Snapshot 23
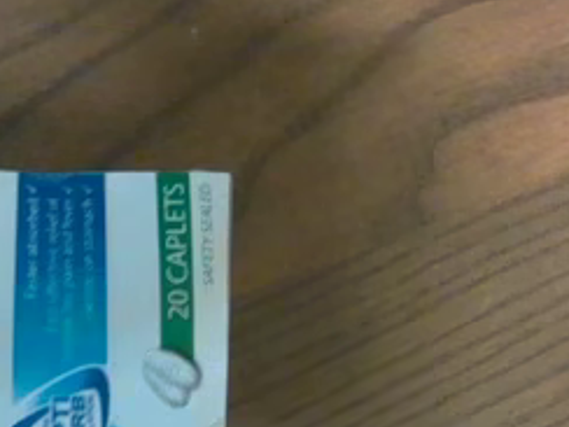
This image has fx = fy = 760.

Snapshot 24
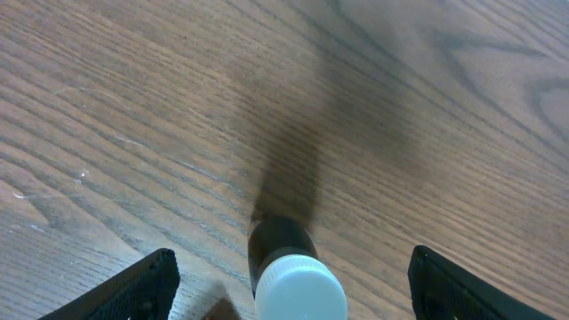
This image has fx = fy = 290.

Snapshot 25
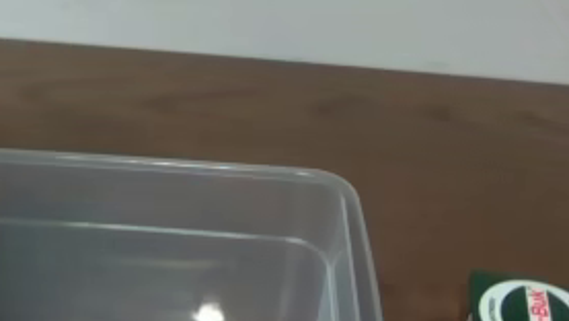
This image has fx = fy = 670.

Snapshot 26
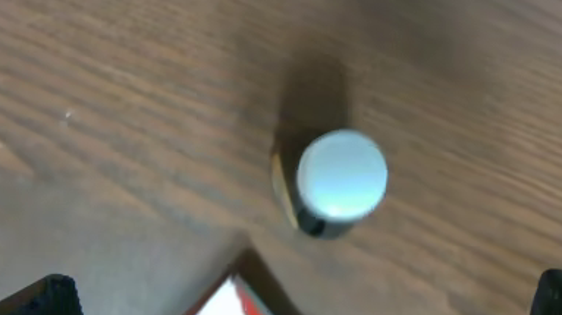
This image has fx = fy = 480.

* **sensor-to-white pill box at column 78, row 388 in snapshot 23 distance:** 11.0 centimeters
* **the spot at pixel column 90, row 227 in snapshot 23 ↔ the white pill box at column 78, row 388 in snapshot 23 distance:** 2.6 centimeters
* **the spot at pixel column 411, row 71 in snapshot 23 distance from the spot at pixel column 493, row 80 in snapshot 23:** 1.8 centimeters
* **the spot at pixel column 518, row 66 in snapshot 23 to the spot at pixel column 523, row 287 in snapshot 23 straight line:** 4.9 centimeters
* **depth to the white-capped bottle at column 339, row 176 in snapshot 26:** 16.3 centimeters
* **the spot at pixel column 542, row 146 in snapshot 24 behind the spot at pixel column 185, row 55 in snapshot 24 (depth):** 3.4 centimeters
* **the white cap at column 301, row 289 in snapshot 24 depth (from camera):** 9.1 centimeters
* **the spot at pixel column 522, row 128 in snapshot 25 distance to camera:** 52.3 centimeters
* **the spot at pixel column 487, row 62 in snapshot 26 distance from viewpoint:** 29.5 centimeters
